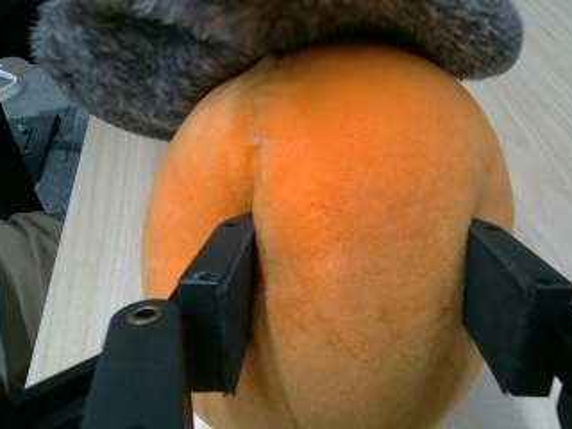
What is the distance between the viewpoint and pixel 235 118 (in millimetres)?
94

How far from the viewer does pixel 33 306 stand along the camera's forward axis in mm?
274

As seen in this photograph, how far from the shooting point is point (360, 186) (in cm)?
8.2

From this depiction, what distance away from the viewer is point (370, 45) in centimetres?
9.6

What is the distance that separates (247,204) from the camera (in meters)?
0.094

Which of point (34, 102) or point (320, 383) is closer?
point (320, 383)

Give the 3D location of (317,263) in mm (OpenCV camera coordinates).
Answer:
(7, 10, 80)

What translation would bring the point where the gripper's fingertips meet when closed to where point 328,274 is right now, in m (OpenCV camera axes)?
(-0.009, 0.006, -0.032)

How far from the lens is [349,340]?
0.078m

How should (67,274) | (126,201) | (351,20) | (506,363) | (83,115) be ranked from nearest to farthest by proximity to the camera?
(506,363), (351,20), (67,274), (126,201), (83,115)

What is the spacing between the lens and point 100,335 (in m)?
0.167

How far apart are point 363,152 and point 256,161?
0.024 meters

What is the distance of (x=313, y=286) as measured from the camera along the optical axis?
8.0 cm

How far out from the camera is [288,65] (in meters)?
0.096

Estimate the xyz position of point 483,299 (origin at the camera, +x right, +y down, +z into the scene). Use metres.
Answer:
(0.041, 0.018, 0.077)

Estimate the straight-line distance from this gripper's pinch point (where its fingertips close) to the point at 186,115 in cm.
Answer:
6.0

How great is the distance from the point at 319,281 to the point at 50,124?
146.8cm

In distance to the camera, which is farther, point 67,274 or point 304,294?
point 67,274

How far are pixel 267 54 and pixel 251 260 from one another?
0.052 meters

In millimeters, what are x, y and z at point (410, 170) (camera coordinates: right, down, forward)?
(27, -10, 83)

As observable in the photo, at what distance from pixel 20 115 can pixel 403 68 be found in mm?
1592

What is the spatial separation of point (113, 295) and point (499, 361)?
6.23 inches

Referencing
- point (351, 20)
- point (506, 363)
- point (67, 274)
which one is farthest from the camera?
point (67, 274)

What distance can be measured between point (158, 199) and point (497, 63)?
0.096m

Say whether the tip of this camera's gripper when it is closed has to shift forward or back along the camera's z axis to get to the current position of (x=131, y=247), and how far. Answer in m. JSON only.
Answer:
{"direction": "forward", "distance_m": 0.082}

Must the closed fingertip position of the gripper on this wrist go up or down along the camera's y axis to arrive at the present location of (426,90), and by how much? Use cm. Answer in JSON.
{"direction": "up", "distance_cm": 3.6}
